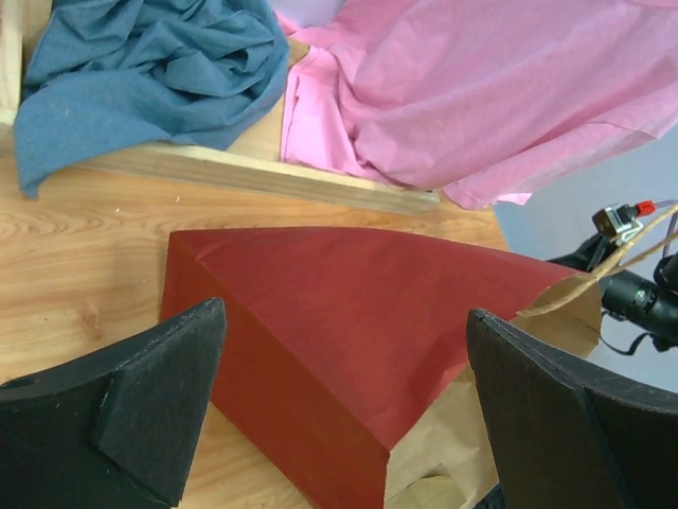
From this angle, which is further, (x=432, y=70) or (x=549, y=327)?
(x=432, y=70)

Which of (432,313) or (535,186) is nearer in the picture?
(432,313)

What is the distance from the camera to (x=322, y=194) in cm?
57.2

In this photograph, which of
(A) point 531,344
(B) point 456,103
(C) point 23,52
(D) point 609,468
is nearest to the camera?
(D) point 609,468

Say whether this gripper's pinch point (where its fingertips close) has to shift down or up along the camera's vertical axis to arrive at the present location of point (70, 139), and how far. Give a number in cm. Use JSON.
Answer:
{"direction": "up", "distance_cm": 12.0}

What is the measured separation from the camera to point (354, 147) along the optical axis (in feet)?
2.041

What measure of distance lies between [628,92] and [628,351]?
1.810 ft

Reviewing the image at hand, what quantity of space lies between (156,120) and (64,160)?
0.108 metres

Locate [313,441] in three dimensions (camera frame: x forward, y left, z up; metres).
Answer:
(0.251, 0.020, -0.112)

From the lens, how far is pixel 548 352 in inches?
3.86

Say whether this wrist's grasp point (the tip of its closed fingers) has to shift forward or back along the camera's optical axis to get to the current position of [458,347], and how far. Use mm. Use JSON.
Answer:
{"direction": "forward", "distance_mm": 83}

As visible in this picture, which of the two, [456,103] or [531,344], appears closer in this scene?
[531,344]

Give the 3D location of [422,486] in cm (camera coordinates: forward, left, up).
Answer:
(40.7, -7.6, -22.6)

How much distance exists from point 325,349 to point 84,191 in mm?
311

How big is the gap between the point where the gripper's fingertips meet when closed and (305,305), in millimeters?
131

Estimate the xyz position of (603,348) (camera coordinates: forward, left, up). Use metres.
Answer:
(0.820, -0.516, -0.180)

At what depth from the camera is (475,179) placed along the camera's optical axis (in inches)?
20.03

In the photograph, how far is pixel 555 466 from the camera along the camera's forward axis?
83 millimetres

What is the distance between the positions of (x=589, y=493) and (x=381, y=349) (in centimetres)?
17.2

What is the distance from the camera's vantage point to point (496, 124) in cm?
51.5

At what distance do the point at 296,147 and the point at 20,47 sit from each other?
312 mm

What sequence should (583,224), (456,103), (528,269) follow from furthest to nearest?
1. (583,224)
2. (456,103)
3. (528,269)

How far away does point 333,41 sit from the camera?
0.655 metres

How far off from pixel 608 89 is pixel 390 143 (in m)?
0.276

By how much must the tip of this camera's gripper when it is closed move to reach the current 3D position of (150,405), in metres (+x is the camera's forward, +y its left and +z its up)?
(-0.056, 0.044, -0.015)

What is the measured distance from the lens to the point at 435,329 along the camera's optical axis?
24.9 centimetres

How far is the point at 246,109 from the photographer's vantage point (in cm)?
46.8
